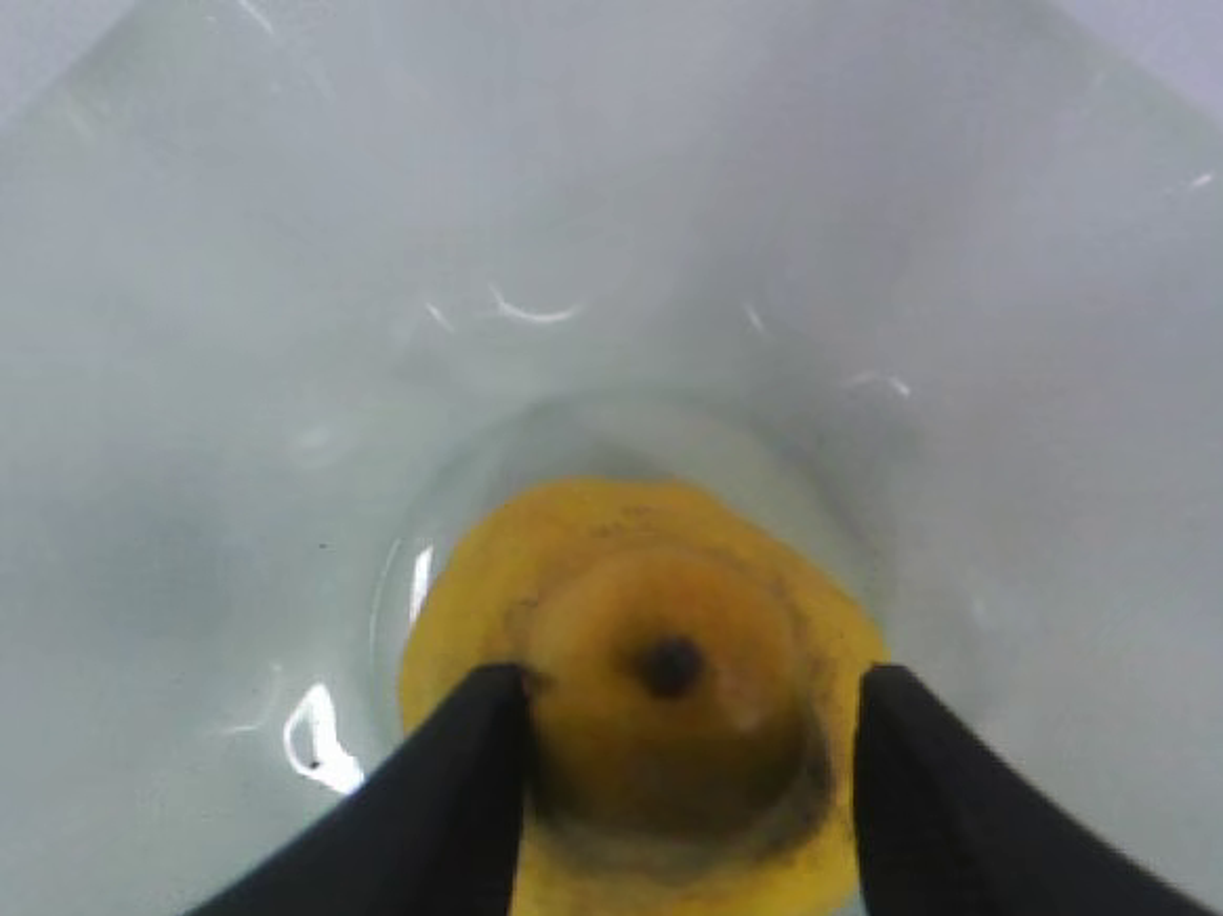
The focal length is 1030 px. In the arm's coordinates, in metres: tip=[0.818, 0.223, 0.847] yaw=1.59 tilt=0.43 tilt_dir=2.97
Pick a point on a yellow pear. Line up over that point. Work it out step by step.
Yellow pear: at (694, 656)
Going straight down, the gripper lands at: (692, 741)
Error right in the picture ~ -0.003 m
Error up in the picture ~ 0.012 m
Picture right, in the arm's axes = (cos(yaw), sin(yaw)) = (cos(1.59), sin(1.59)) = (-0.019, 1.000)
Picture up, in the arm's axes = (-sin(yaw), cos(yaw)) = (-1.000, -0.019)
Move = error right * picture right + error up * picture up = -0.003 * (-0.019, 1.000) + 0.012 * (-1.000, -0.019) = (-0.012, -0.003) m
New position = tip + move = (0.818, 0.223) + (-0.012, -0.003) = (0.806, 0.220) m
Length of the move = sqrt((-0.012)**2 + (-0.003)**2) = 0.012 m
Lined up before the move (within 0.02 m)? 0.012 < 0.02, so yes
